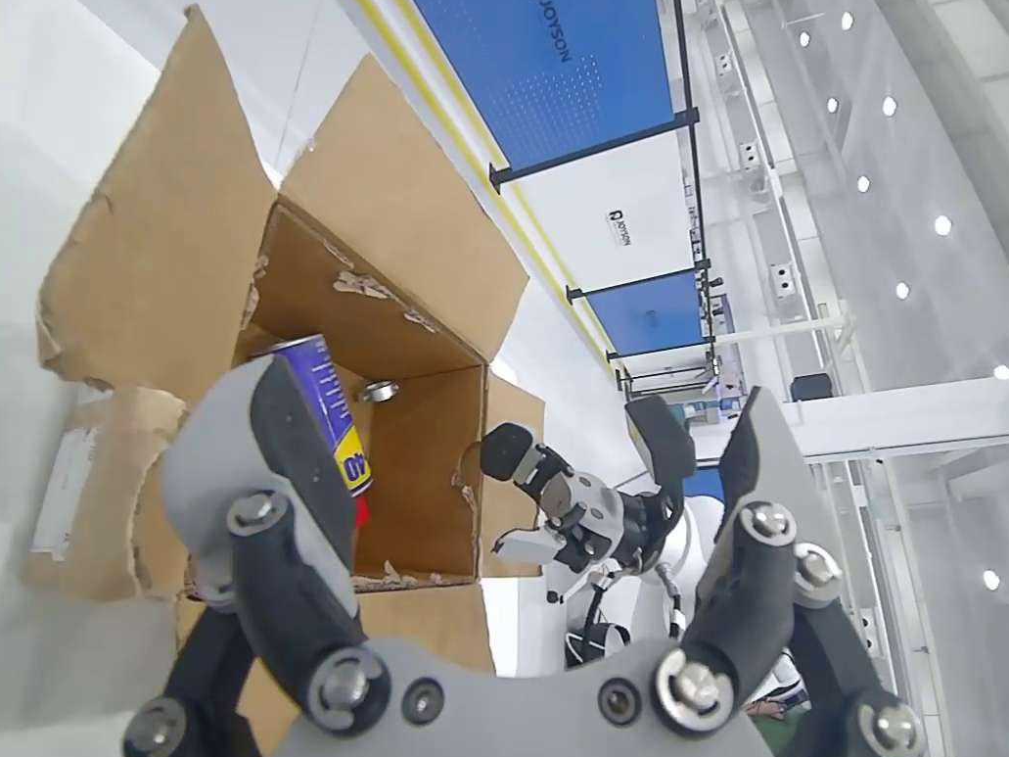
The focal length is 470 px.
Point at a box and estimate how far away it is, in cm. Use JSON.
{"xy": [188, 262], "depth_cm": 19.2}
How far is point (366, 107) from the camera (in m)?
0.33
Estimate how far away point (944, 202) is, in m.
4.70
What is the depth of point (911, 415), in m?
4.79
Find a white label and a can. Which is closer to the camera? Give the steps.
White label: pixel (54, 532), depth ≈ 26.1 cm
Can: pixel (305, 355), depth ≈ 42.1 cm
Depths: 26.1 < 42.1
Closer: white label
